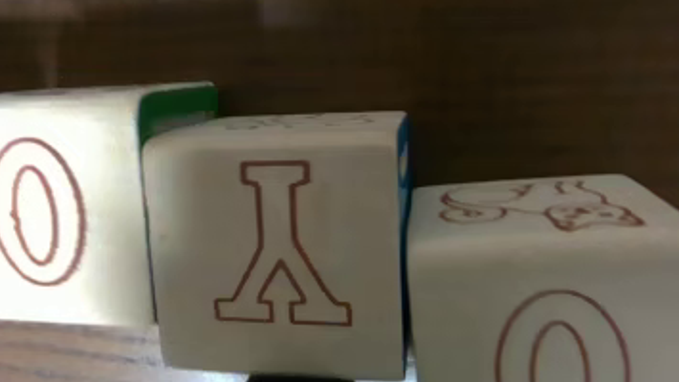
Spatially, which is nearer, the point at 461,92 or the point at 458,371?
the point at 458,371

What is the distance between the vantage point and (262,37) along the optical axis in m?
0.096

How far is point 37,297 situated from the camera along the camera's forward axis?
0.077 metres

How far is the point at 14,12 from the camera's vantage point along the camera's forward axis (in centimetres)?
10.1

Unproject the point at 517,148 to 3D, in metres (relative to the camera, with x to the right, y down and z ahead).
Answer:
(0.026, -0.006, 0.094)

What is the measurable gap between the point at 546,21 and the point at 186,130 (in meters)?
0.053

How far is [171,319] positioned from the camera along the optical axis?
2.90 inches

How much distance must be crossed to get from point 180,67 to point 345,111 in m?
0.028

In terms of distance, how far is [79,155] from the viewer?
0.072 meters

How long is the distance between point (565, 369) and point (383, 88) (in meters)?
0.047

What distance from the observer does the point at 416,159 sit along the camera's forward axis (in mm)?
97

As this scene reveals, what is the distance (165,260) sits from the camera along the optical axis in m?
0.072

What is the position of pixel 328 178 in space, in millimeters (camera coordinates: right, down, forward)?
(-1, -1, 67)

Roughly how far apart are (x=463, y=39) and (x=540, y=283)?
4.1 cm

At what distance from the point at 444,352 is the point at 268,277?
2.1 centimetres

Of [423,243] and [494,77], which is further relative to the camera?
[494,77]

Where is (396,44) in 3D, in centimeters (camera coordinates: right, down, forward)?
(0.8, -2.2, 9.3)

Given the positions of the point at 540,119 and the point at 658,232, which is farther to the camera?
the point at 540,119

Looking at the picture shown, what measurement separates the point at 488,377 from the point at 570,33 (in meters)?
0.050

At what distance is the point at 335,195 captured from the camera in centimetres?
6.7

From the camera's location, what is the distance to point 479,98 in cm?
9.3
